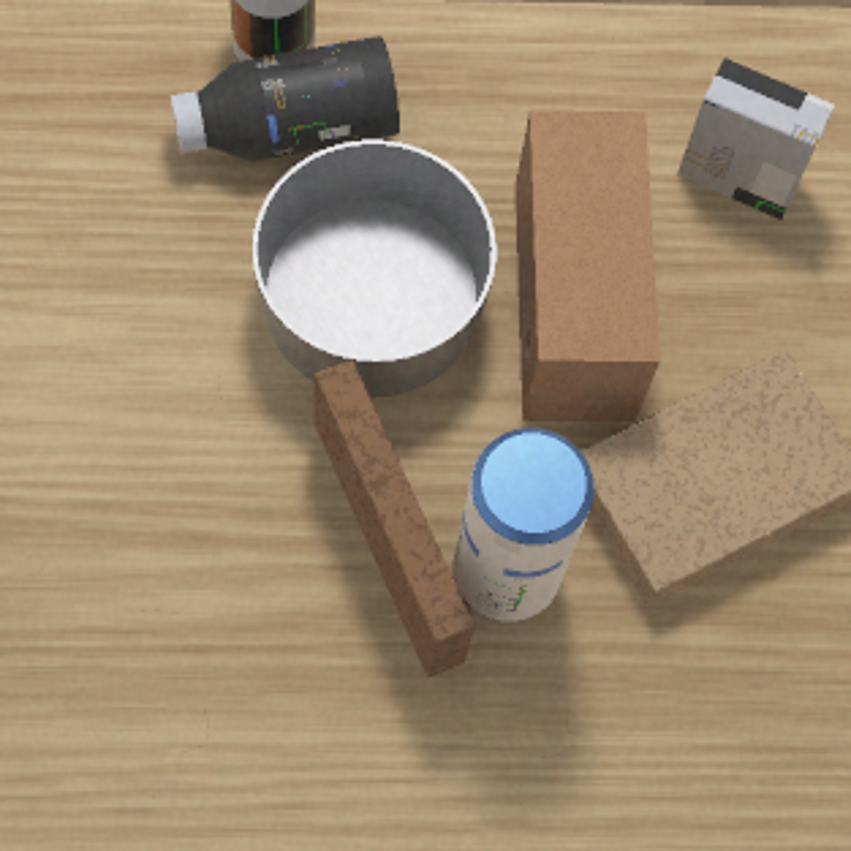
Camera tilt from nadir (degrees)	21
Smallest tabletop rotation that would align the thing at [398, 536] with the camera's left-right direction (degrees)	66
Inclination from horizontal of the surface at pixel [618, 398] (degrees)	90
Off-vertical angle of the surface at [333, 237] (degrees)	90
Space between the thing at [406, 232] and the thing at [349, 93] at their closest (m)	0.02
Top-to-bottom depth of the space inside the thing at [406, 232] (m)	0.05
